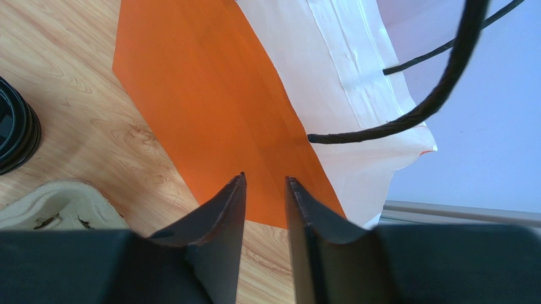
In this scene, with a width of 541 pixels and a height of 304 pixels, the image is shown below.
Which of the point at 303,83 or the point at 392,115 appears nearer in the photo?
the point at 392,115

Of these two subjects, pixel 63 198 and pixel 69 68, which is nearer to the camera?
pixel 63 198

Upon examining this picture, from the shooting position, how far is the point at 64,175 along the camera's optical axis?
0.298 metres

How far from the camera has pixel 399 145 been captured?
0.210m

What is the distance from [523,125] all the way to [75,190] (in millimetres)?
410

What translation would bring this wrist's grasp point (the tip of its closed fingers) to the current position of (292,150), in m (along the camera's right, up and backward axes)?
(0.014, 0.018, 0.002)

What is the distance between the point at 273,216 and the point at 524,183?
297 millimetres

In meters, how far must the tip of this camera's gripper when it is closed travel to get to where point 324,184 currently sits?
0.032

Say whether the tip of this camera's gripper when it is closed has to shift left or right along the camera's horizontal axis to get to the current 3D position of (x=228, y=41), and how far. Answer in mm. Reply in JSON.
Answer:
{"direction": "left", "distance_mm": 19}

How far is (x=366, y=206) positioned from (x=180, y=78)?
159 mm

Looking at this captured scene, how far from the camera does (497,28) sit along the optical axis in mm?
191

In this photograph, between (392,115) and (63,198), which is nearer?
(392,115)

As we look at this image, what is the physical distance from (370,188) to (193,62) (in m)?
0.137

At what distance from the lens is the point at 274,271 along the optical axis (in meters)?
0.428

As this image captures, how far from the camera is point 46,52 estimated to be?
29.8cm

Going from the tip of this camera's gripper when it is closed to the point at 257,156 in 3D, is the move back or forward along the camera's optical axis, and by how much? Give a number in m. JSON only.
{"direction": "forward", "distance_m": 0.031}

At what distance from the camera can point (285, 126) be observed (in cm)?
14.2

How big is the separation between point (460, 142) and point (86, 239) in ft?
1.158

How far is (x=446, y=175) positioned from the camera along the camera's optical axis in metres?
0.359

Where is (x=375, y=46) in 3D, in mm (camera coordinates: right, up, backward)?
(76, 74, -190)

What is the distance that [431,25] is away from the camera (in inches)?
8.29

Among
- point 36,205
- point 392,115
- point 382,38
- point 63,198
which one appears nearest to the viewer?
point 382,38

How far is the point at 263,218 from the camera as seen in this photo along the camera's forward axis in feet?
0.750

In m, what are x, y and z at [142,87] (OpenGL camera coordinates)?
(-0.130, 0.067, -0.283)

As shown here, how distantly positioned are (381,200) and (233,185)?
9.1cm

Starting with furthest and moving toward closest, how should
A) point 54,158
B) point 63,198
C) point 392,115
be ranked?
point 54,158
point 63,198
point 392,115

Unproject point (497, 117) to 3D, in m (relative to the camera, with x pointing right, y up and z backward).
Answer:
(0.213, 0.031, -0.249)
